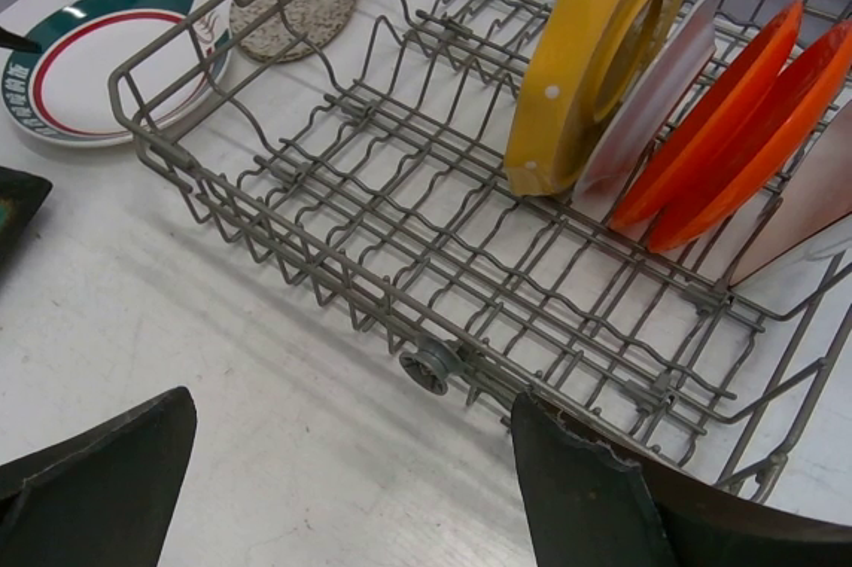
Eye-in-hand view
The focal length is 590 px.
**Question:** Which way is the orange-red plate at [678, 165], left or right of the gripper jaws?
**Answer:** Right.

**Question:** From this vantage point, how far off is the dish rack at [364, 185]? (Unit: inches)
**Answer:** Around 17.0 inches.

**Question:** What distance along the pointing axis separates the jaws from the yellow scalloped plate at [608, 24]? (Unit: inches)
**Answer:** Around 8.5 inches.

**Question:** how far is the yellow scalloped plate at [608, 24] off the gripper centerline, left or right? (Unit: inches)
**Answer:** Right: 4.6 inches.

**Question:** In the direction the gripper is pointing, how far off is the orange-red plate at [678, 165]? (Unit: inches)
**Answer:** Around 7.3 inches.

